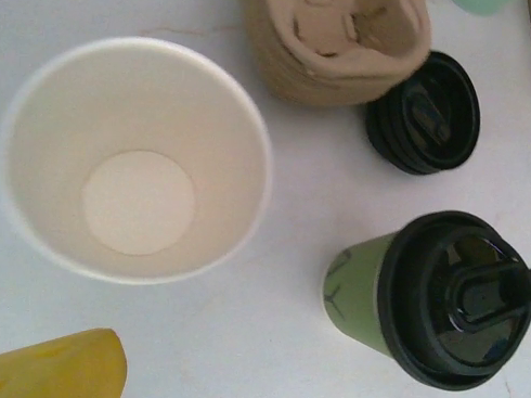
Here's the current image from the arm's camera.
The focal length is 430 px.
To widen the gap between the lidless cup @ x=133, y=159 and the loose black lid @ x=424, y=114, which way in the picture should the lidless cup @ x=133, y=159 be slid, left or right?
A) left
B) right
Answer: A
Hauling the loose black lid @ x=424, y=114 over to the lidless cup @ x=133, y=159, which side of the loose black lid @ x=424, y=114 is the leading side, left or right?
A) left
B) right
Answer: A
With two side-by-side cameras at this spot, which would have the smaller pixel offset between views: the loose black lid @ x=424, y=114 or the coffee @ x=437, y=295?
A) the coffee
B) the loose black lid
Answer: B
If the gripper sweeps from the far left of the camera view to the far right, does it pass the coffee @ x=437, y=295 after or before passing its current position?
A) after
B) before
Answer: A
Tearing strips off a print of this image starting at its top, which of the coffee @ x=437, y=295 or the lidless cup @ x=133, y=159 is torn away first?
A) the coffee
B) the lidless cup
Answer: B
Do you disagree or agree: the gripper isn't to the left of the coffee @ x=437, y=295 in the wrist camera image.
A) agree
B) disagree
Answer: B
